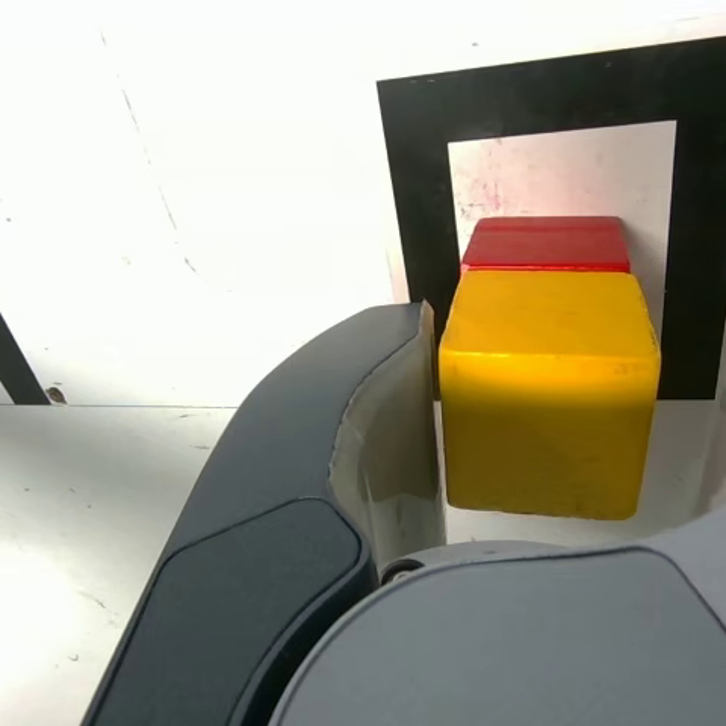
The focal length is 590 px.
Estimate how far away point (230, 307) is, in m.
0.21
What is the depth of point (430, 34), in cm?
15.5
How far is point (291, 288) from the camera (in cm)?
20.2
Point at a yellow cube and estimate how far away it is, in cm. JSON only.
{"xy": [548, 354], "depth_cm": 10.6}
